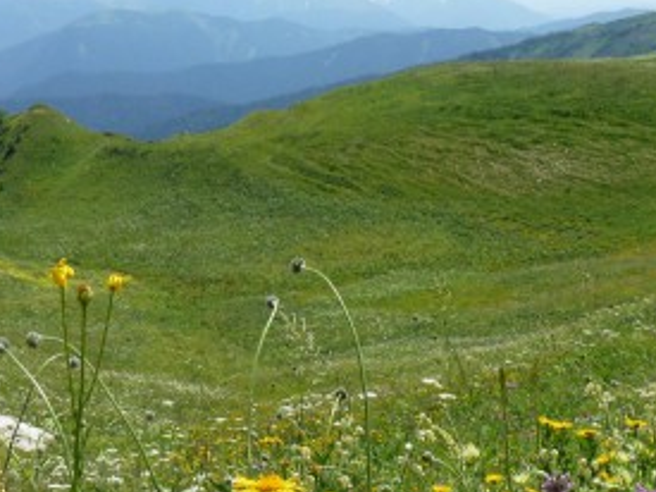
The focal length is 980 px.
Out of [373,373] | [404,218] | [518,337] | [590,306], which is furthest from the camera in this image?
[404,218]

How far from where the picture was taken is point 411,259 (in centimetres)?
6653

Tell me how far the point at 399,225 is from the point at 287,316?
7126cm

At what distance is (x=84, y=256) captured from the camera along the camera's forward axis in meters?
66.7

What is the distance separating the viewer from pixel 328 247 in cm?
6936

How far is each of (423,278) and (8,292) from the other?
2479cm

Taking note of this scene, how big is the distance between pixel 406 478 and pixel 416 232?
66100mm

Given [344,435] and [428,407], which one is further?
[428,407]

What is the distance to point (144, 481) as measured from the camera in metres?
9.13

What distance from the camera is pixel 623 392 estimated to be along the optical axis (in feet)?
42.0

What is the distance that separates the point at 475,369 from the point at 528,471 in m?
16.4

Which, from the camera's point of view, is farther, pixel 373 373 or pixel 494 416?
pixel 373 373

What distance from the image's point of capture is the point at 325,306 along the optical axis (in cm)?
5101

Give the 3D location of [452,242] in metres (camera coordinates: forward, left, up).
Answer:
(70.96, -8.65, 0.26)

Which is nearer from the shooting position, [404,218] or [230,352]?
[230,352]

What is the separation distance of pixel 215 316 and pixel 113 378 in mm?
21450

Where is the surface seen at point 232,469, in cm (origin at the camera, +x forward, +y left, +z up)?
(732, 72, -167)

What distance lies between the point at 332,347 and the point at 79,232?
36.1 m

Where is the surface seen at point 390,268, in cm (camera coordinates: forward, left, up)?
(6447, -392, -147)

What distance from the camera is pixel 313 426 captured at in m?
9.22

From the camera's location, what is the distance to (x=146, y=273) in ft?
203

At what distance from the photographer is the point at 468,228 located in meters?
74.7

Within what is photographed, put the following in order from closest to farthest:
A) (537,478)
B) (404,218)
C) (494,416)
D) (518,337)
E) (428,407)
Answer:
(537,478)
(494,416)
(428,407)
(518,337)
(404,218)
